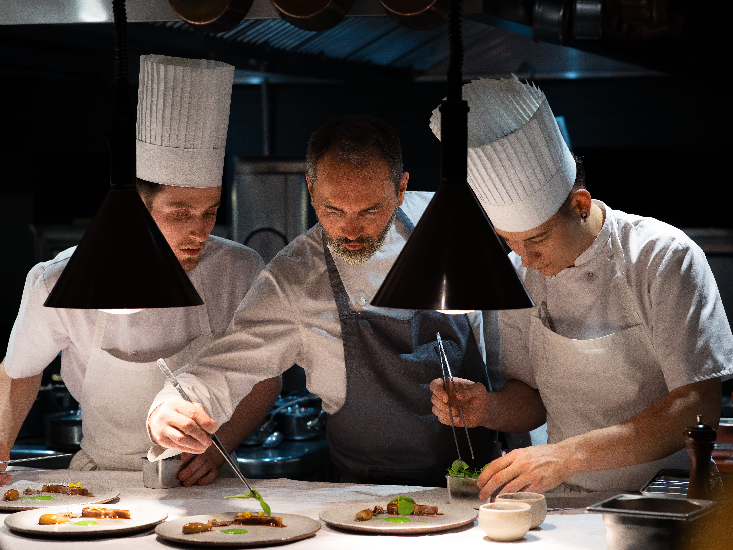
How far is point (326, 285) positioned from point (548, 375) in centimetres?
68

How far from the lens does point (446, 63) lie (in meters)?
4.84

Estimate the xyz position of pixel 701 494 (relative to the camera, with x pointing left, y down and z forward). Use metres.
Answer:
(-0.59, 0.39, 1.43)

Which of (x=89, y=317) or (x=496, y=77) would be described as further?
(x=496, y=77)

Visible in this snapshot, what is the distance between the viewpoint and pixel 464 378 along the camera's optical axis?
230cm

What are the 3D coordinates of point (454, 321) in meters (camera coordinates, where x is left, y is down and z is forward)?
(-0.25, 0.13, 2.32)

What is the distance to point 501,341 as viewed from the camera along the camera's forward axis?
2.25 m

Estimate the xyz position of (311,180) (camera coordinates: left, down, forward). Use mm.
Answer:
(151, -259, 2220)

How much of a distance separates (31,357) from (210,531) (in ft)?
3.56

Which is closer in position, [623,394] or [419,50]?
[623,394]

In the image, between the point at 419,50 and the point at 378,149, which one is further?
the point at 419,50

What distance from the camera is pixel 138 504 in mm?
1881

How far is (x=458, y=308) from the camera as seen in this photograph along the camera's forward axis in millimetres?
1383

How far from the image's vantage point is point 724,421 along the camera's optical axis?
3.11 metres

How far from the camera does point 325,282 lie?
7.71ft

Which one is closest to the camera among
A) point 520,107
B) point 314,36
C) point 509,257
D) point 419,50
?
point 509,257

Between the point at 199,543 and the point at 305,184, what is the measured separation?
350cm

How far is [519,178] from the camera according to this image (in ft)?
6.35

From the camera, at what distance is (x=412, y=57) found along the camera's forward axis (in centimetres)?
444

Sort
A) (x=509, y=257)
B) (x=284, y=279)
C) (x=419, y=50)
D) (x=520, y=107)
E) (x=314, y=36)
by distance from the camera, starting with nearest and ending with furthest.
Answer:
1. (x=509, y=257)
2. (x=520, y=107)
3. (x=284, y=279)
4. (x=314, y=36)
5. (x=419, y=50)

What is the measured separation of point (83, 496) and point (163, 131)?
98 centimetres

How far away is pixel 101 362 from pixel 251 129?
3.47 metres

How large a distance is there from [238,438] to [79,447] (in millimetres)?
1191
